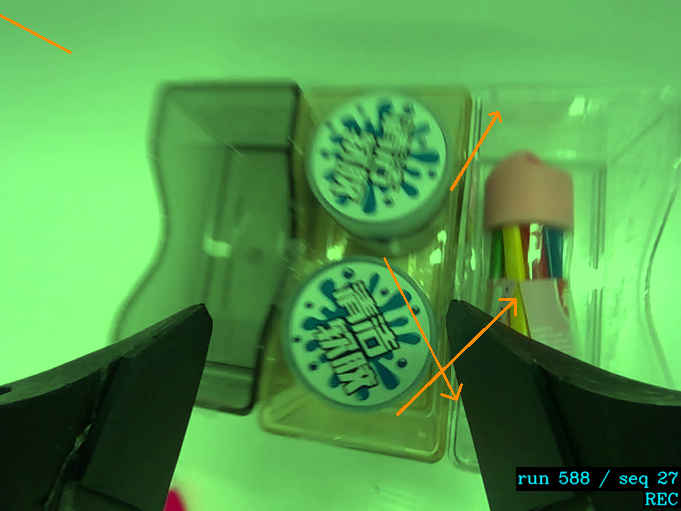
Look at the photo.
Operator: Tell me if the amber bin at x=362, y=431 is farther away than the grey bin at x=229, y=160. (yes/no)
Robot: no
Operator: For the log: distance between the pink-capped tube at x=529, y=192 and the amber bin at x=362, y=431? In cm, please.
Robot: 13.2 centimetres
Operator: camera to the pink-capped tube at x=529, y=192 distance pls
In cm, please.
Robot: 19.6 centimetres
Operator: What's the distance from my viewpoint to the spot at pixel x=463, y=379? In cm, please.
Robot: 13.4 centimetres
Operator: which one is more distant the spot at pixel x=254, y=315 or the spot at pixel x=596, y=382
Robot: the spot at pixel x=254, y=315
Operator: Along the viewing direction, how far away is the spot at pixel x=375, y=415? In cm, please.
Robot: 18.2 centimetres
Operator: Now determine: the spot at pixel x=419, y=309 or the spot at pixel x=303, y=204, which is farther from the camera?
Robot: the spot at pixel x=303, y=204
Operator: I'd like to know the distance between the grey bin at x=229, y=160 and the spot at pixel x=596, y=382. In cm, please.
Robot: 25.3 centimetres
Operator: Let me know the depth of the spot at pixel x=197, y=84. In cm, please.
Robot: 22.0 centimetres
